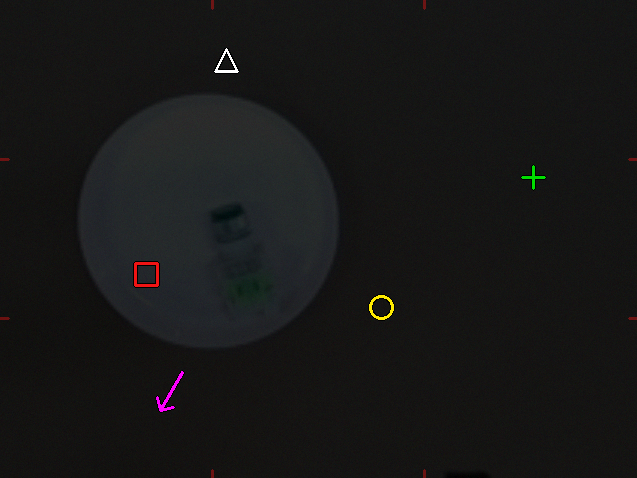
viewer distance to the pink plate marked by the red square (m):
0.665
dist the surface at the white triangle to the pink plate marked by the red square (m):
0.165
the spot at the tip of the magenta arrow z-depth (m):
0.701
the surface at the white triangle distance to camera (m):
0.639
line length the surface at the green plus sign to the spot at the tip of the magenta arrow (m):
0.325
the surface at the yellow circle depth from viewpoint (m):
0.691
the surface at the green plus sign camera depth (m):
0.674
